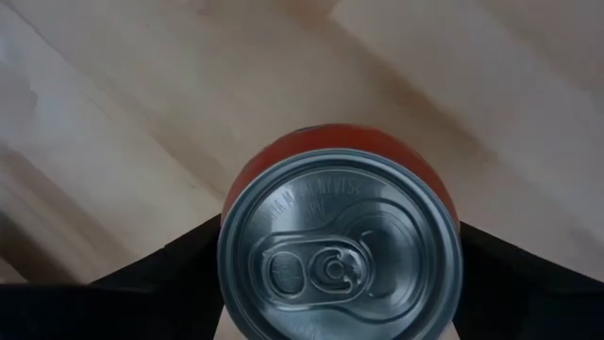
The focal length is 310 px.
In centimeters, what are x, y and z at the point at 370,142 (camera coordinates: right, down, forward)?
(1.6, -0.8, 7.4)

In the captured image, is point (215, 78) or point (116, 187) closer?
point (215, 78)

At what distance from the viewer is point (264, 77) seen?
0.617 ft

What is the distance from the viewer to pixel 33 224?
0.962 feet

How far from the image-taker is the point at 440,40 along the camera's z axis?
0.511 ft

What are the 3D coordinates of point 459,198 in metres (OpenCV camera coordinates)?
(0.089, 0.015, 0.175)

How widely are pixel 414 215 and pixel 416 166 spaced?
0.47 inches

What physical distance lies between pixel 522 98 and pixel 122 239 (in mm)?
305

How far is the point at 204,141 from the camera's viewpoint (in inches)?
8.36

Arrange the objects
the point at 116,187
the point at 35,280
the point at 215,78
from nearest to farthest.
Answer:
1. the point at 215,78
2. the point at 116,187
3. the point at 35,280

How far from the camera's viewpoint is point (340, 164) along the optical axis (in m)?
0.07

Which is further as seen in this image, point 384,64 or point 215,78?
point 215,78

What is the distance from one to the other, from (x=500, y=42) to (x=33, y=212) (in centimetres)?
39.4

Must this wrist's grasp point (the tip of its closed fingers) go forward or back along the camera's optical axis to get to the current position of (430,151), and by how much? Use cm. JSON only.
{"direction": "forward", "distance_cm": 6.3}

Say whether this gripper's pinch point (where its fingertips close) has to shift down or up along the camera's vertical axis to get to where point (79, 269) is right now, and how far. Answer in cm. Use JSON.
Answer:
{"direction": "down", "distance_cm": 7.4}

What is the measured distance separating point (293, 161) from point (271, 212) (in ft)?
0.04

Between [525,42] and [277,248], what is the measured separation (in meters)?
0.16

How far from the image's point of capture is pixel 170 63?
204 millimetres

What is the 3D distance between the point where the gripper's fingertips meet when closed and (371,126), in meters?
0.09

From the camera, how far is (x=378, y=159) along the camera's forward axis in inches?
2.75

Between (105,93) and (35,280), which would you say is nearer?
(105,93)

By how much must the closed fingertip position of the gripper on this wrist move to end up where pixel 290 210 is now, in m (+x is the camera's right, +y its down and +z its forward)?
(-0.013, -0.010, -0.036)

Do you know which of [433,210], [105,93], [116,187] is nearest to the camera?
[433,210]

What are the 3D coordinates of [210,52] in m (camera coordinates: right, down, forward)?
(-0.059, -0.077, 0.193)

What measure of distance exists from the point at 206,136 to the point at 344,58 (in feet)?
0.35

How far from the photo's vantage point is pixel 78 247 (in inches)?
11.14

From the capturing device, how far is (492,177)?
16.6 cm
